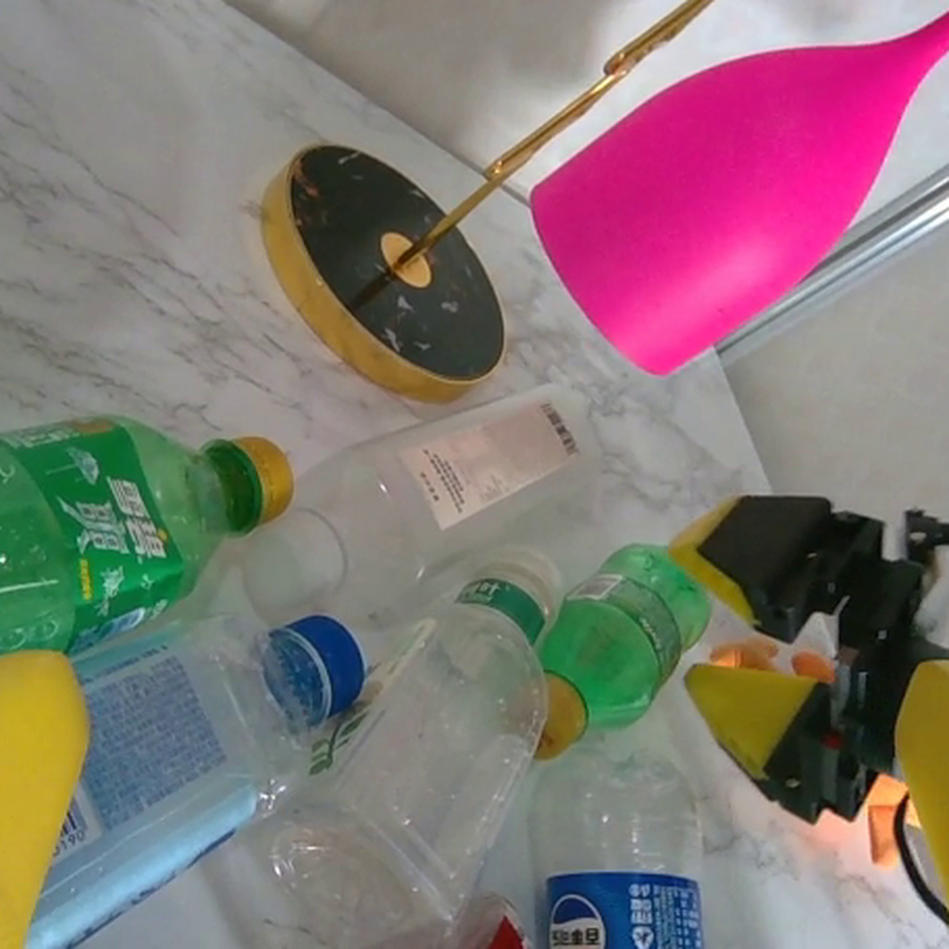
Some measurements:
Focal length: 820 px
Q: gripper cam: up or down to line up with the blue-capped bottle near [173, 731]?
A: down
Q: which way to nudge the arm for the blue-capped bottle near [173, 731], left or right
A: left
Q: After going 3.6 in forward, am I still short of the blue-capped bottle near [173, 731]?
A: Nope.
